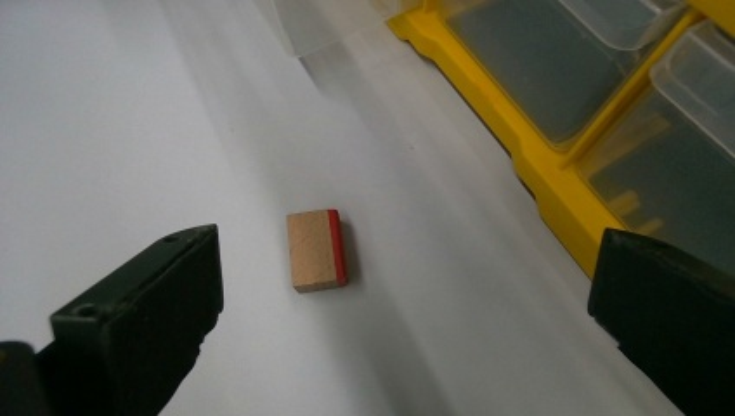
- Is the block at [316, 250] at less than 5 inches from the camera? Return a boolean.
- False
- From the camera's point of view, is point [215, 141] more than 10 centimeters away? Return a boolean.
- True
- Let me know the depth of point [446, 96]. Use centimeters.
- ~22.6 centimeters
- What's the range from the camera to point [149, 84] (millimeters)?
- ~235 millimeters
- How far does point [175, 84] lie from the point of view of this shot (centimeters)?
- ~23.5 centimeters
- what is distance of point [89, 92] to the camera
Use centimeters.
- ~23.3 centimeters
